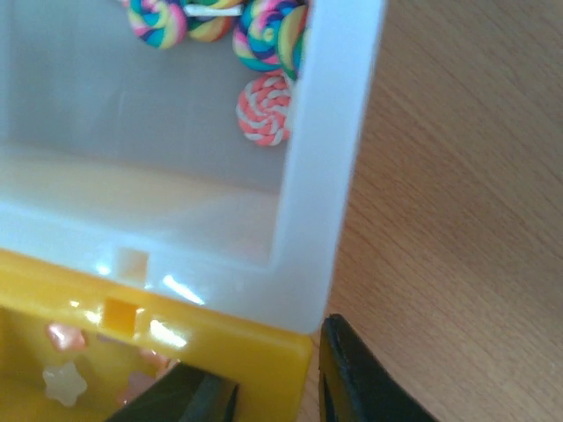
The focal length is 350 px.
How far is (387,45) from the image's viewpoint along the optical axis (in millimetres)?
119

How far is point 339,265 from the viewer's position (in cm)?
13.4

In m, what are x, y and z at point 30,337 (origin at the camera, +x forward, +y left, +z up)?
(0.167, 0.123, -0.062)

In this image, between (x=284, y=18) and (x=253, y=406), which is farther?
(x=284, y=18)

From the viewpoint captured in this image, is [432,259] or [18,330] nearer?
[432,259]

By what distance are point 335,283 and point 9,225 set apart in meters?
0.105

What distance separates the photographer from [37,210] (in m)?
0.067

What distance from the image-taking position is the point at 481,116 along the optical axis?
0.381ft

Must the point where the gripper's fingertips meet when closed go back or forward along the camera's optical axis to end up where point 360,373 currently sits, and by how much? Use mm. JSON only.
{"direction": "back", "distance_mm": 33}

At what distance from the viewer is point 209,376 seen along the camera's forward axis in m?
0.061

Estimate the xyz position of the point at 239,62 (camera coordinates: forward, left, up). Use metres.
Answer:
(0.131, 0.016, 0.056)

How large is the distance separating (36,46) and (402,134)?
159 mm

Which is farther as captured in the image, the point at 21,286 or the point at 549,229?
the point at 549,229

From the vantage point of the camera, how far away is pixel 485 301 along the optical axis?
12.5cm

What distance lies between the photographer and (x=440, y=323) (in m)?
0.130

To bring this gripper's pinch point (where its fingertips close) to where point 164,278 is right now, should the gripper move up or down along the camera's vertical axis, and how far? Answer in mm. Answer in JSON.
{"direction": "up", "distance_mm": 22}

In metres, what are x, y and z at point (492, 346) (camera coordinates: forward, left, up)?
(0.127, -0.078, -0.051)

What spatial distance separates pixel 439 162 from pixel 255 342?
95mm

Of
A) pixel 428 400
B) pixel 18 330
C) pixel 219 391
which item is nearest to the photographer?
pixel 219 391

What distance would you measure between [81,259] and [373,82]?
0.106 m

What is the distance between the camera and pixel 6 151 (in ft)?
0.468

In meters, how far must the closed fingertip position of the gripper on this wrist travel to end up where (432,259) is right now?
0.065

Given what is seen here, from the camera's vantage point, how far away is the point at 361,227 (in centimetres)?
13.0

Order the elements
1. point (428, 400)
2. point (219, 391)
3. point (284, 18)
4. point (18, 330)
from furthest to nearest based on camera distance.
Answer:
point (18, 330) → point (428, 400) → point (284, 18) → point (219, 391)

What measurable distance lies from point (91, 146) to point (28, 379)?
0.123 metres

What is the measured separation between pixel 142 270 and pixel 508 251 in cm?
12.1

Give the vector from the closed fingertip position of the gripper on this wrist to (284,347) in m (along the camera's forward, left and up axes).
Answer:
(-0.036, 0.001, 0.010)
